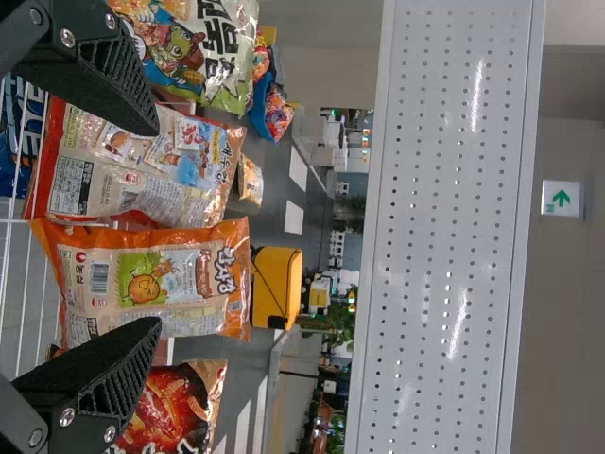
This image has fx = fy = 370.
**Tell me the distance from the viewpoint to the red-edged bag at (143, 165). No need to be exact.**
42 centimetres

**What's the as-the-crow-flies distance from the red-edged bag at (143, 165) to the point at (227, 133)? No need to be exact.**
12 centimetres

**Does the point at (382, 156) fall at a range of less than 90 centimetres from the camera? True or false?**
true

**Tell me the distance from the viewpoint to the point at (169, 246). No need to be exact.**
42 centimetres

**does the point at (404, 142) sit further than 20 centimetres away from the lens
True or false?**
true

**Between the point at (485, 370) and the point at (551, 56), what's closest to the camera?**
the point at (485, 370)

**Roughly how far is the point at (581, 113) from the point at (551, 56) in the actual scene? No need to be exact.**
69 centimetres

